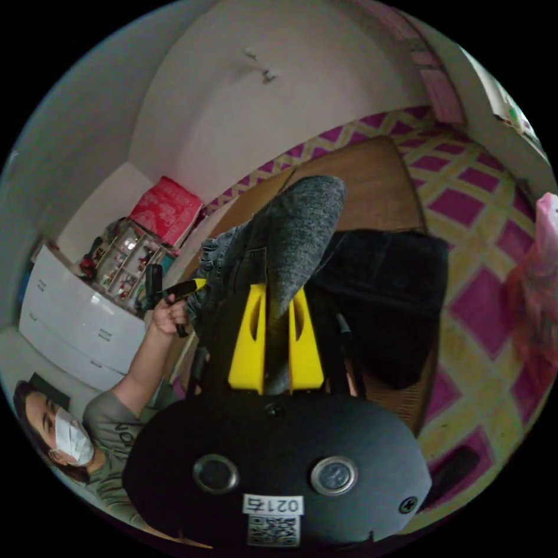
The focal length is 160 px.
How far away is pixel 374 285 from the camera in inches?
14.09

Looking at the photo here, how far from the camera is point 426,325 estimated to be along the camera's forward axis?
24.6 centimetres

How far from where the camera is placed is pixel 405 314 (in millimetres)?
282

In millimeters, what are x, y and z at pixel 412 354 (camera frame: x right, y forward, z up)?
(275, 255, -151)

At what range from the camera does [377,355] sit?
315mm

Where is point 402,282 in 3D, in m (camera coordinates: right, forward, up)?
(0.282, 0.322, -0.005)

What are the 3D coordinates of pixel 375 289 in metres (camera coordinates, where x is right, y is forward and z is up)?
(0.225, 0.350, -0.024)

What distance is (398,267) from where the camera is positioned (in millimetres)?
345

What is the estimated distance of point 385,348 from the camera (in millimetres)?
301

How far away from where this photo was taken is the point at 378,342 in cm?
31.5

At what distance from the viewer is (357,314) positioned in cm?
36.1

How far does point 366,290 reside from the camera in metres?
0.362
